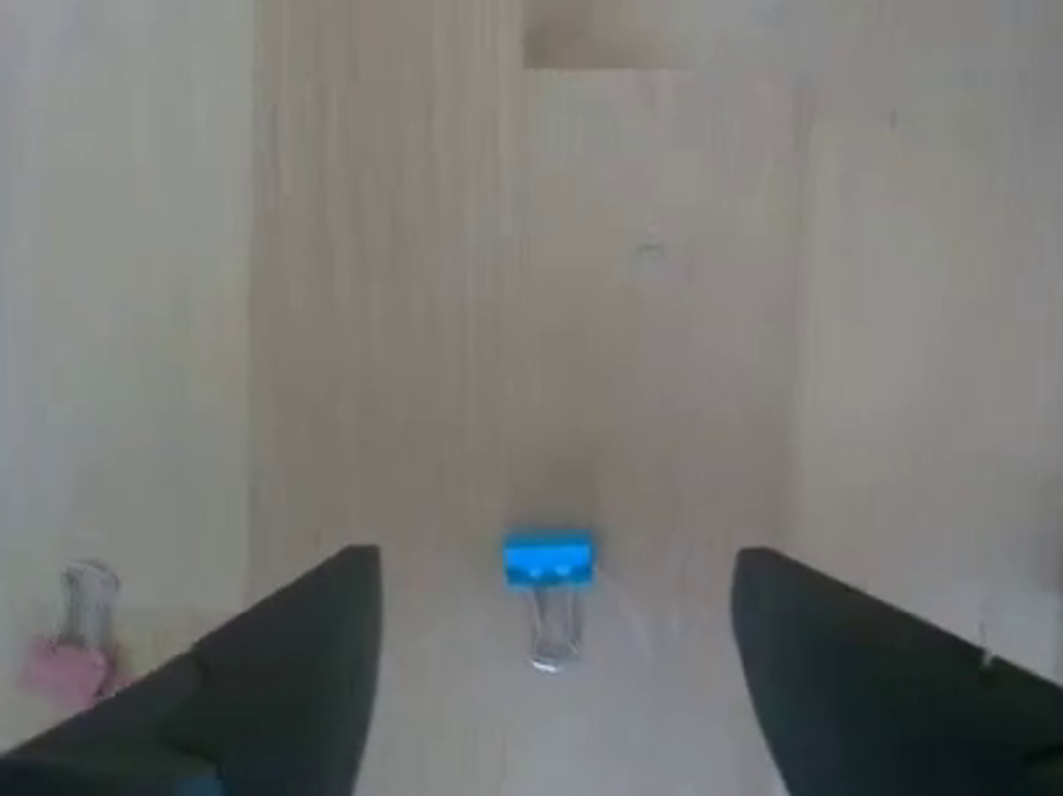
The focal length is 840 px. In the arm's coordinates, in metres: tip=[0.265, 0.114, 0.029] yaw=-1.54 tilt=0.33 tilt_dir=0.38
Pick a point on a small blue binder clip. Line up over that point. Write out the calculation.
Small blue binder clip: at (551, 566)
Going straight down, the gripper lands at: (579, 562)
Gap right in the image ~ -0.004 m
Gap up in the image ~ -0.001 m
Image right, in the arm's axes = (cos(yaw), sin(yaw)) = (cos(-1.54), sin(-1.54)) = (0.031, -1.000)
Image up, in the arm's axes = (-sin(yaw), cos(yaw)) = (1.000, 0.031)
Move = gap right * image right + gap up * image up = -0.004 * (0.031, -1.000) + (-0.001) * (1.000, 0.031) = (-0.001, 0.004) m
Target = tip + move = (0.265, 0.114) + (-0.001, 0.004) = (0.264, 0.118) m
Distance to move = sqrt((-0.001)**2 + 0.004**2) = 0.004 m
Lined up before the move (within 0.02 m)? 0.004 < 0.02, so yes
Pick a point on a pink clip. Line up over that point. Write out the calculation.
Pink clip: at (69, 663)
Going straight down, the gripper lands at: (579, 562)
Gap right in the image ~ -0.088 m
Gap up in the image ~ -0.020 m
Image right, in the arm's axes = (cos(yaw), sin(yaw)) = (cos(-1.54), sin(-1.54)) = (0.031, -1.000)
Image up, in the arm's axes = (-sin(yaw), cos(yaw)) = (1.000, 0.031)
Move = gap right * image right + gap up * image up = -0.088 * (0.031, -1.000) + (-0.020) * (1.000, 0.031) = (-0.023, 0.087) m
Target = tip + move = (0.265, 0.114) + (-0.023, 0.087) = (0.242, 0.201) m
Distance to move = sqrt((-0.023)**2 + 0.087**2) = 0.090 m
Lined up before the move (within 0.02 m)? 0.090 >= 0.02, so no
